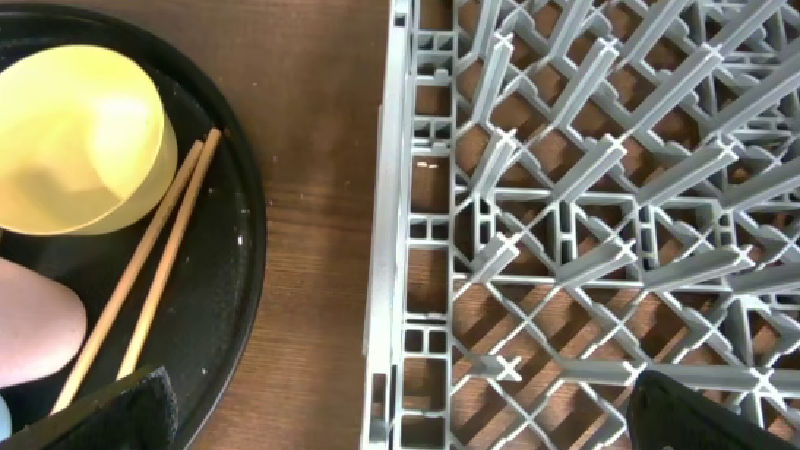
The dishwasher rack at pixel (657, 265) left of the gripper? Yes or no?
no
How much further along its pointing direction must the tool tip go to reach the level of the dishwasher rack at pixel (657, 265) in inches?
7.0
